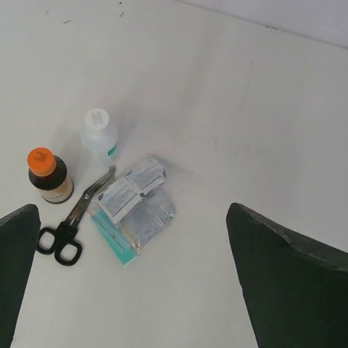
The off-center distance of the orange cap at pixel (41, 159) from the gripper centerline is 3.9 inches to the left.
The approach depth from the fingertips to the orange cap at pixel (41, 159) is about 5.6 inches.
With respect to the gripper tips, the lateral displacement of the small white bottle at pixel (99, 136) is 1.6 inches to the left.
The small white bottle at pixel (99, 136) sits 14.3 inches from the camera.
